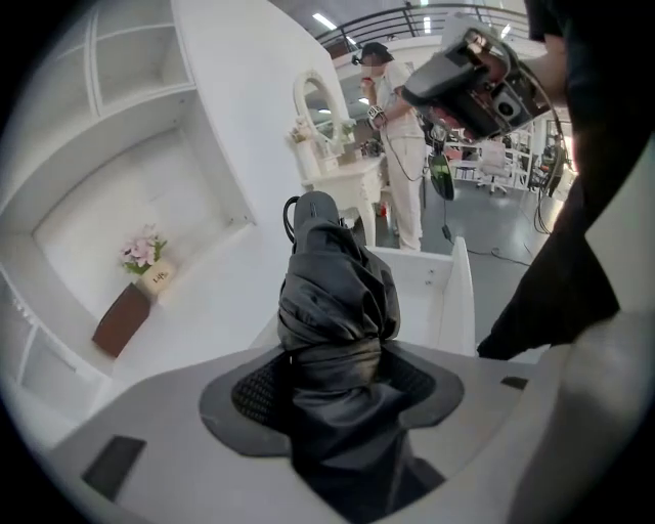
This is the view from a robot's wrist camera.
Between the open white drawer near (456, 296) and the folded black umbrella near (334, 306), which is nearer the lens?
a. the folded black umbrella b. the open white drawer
a.

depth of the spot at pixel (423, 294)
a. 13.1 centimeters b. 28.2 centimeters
b.

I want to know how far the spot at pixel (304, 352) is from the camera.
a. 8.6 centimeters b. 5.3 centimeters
a.

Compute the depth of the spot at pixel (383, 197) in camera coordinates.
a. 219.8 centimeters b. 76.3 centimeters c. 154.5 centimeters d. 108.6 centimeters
c.

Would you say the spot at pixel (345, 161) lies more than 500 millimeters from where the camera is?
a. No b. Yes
b.

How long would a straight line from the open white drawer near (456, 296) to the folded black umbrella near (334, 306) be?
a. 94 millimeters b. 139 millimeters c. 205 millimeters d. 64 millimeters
c.

